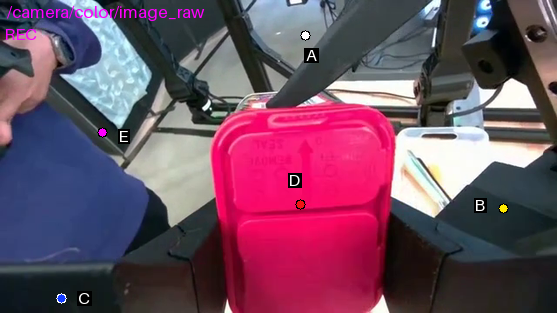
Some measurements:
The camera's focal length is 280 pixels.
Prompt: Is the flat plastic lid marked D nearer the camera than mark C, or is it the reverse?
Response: mark C

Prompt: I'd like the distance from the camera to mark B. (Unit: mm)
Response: 106 millimeters

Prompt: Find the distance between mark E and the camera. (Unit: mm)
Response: 2079 millimeters

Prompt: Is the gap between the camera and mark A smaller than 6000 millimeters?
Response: yes

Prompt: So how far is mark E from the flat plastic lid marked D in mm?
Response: 2399 millimeters

